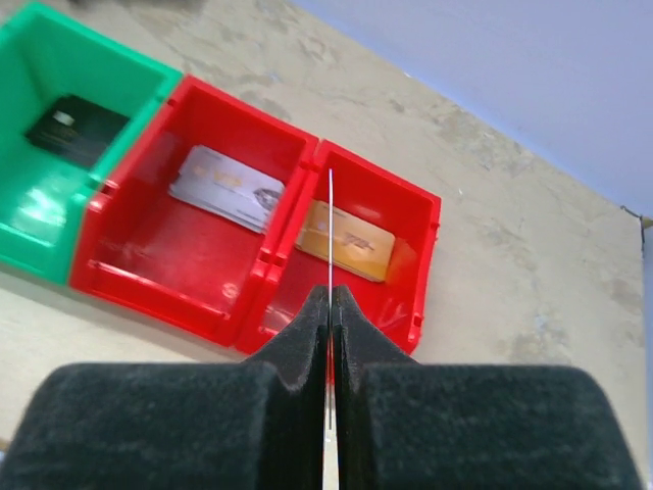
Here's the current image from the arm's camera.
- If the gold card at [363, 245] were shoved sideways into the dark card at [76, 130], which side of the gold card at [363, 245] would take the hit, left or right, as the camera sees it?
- left
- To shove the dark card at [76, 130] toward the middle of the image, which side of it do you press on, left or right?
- left
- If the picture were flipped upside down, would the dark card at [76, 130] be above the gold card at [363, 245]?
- no
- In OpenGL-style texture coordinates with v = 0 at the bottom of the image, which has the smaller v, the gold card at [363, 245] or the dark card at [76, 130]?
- the gold card
